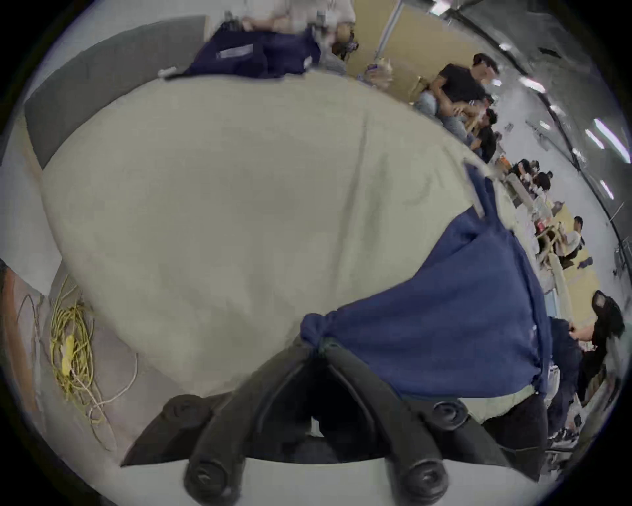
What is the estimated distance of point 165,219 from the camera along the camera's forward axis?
133mm

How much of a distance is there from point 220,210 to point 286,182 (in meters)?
0.07

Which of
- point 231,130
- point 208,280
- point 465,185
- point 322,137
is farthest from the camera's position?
point 465,185

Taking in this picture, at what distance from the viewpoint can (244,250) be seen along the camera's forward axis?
14.2 cm

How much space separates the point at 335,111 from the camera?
32.1 cm

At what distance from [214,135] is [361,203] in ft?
0.71

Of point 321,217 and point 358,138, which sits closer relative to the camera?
point 321,217

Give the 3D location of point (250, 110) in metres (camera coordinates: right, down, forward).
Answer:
(-0.114, -0.249, 0.250)

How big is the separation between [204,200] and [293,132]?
0.17 m

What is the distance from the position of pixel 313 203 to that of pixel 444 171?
364 mm

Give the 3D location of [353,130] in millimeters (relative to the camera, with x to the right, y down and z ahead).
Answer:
(67, -223, 287)

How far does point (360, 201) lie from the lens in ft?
0.65

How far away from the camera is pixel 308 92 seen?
367 millimetres

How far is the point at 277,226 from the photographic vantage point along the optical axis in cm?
15.8

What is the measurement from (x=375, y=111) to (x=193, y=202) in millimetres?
518

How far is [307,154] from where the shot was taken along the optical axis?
0.21 metres

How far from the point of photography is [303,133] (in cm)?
23.9

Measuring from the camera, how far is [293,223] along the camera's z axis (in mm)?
163

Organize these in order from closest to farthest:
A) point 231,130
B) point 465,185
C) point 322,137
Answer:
point 231,130 → point 322,137 → point 465,185

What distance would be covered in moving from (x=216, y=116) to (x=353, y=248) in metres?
0.30

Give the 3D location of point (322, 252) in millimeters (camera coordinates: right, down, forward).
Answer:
(5, -1, 159)

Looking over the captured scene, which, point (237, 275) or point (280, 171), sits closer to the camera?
point (237, 275)

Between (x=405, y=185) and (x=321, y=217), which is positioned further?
(x=405, y=185)
